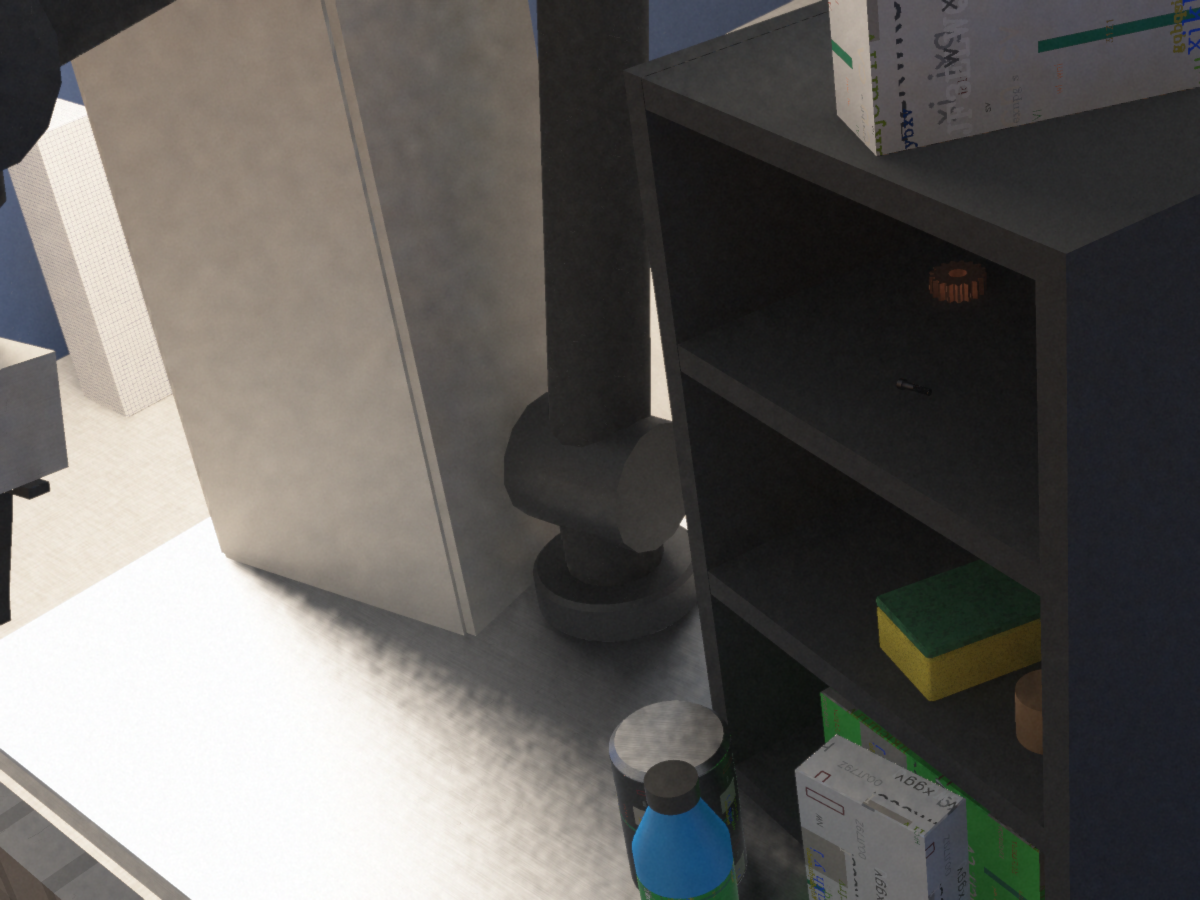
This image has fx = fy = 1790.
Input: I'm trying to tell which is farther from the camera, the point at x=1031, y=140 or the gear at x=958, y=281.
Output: gear at x=958, y=281
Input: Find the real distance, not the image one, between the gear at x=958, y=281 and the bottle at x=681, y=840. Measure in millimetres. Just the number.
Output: 348
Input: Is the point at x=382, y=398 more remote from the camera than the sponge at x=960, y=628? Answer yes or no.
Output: Yes
